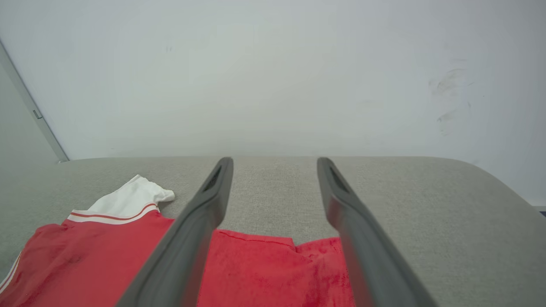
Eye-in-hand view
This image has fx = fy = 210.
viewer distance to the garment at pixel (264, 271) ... 0.23 m.
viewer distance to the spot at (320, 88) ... 0.58 m.
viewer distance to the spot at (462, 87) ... 0.52 m.
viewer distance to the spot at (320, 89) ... 0.58 m.
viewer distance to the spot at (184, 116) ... 0.68 m.
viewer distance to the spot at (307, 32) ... 0.52 m.
